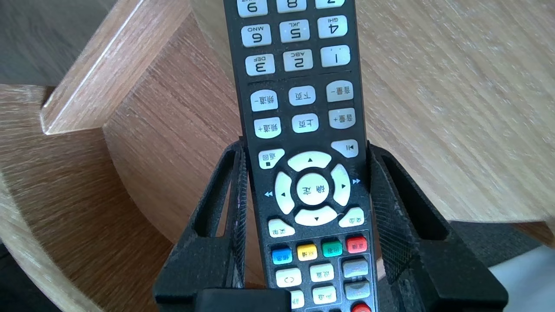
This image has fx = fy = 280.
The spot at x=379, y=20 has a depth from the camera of 0.147 metres.
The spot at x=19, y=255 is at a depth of 0.179 metres.
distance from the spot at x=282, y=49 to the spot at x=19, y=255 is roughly 0.213 metres
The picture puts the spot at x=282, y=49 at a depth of 0.104 metres.
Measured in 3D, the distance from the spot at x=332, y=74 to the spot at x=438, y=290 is 0.077 metres.
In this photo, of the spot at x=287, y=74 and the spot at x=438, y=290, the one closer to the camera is the spot at x=438, y=290.
